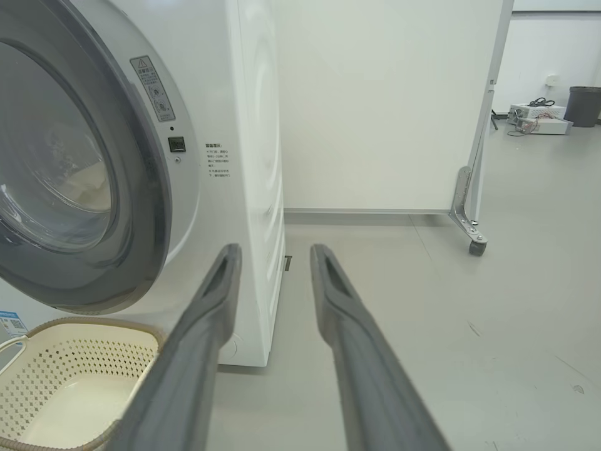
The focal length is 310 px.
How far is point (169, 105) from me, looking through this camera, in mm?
about 401 millimeters

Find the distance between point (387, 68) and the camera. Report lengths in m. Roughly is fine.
about 0.99 meters

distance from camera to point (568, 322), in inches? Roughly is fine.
about 31 inches

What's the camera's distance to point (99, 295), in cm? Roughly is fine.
about 45 centimeters

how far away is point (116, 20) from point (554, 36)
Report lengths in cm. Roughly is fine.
about 404 centimeters

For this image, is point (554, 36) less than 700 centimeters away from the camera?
yes

